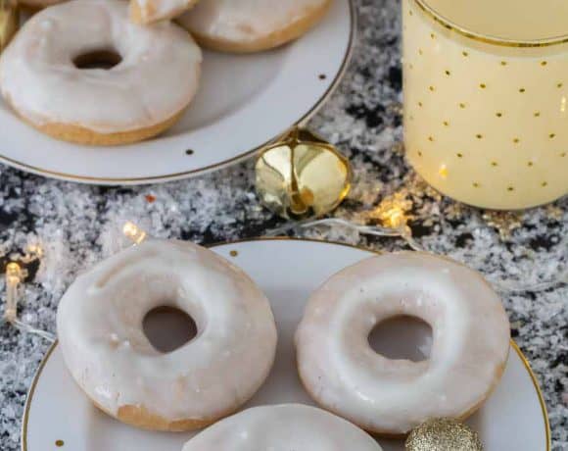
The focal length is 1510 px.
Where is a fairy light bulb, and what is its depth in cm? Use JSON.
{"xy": [13, 290], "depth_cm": 60.8}
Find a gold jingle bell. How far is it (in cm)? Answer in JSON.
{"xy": [302, 175], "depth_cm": 61.7}
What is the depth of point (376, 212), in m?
0.641
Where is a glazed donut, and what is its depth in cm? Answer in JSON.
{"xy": [180, 370], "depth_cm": 53.0}
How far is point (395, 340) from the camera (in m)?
0.567
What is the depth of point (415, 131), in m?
0.623
